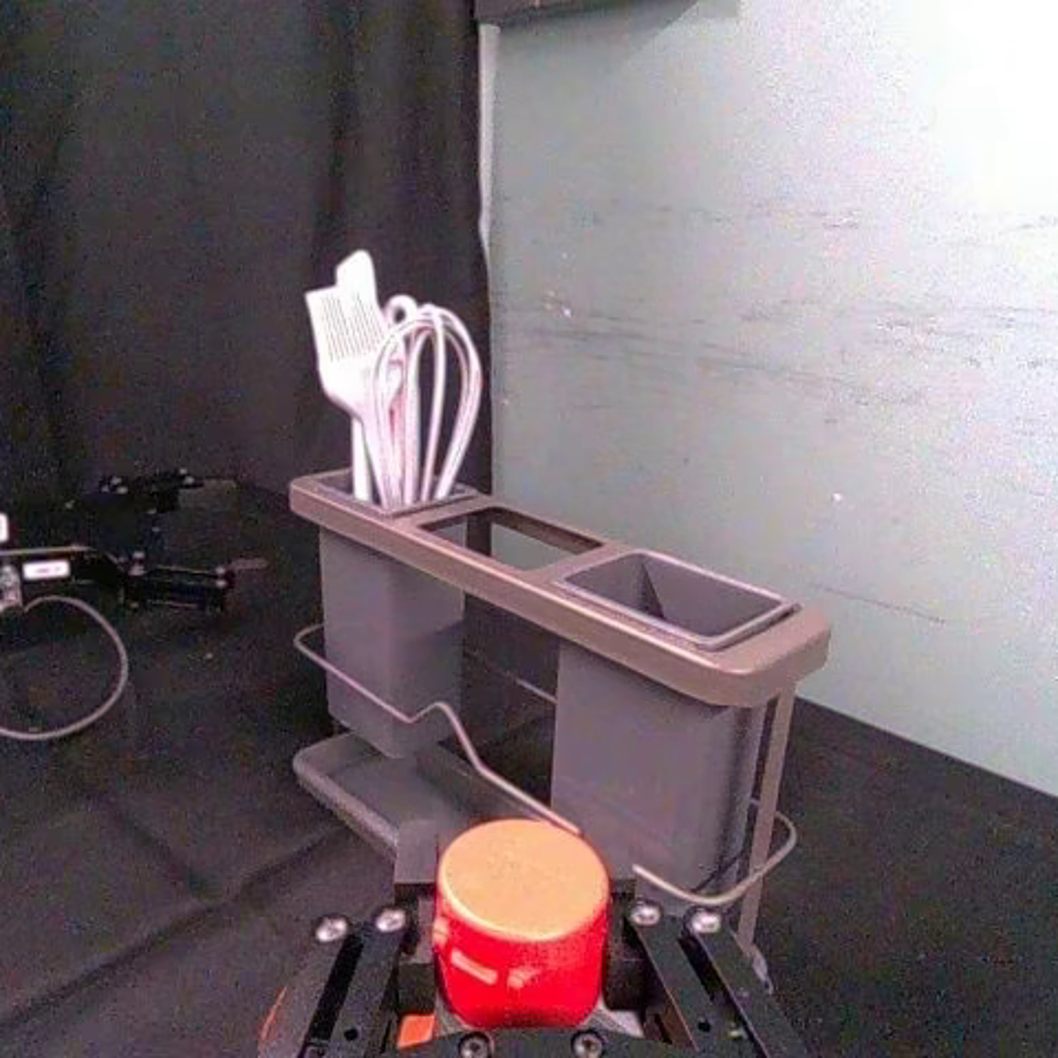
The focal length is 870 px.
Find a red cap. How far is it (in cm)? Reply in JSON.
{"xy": [523, 922], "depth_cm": 12.2}
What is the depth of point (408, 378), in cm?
37.6
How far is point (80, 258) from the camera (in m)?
0.822
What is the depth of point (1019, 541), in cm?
68.8
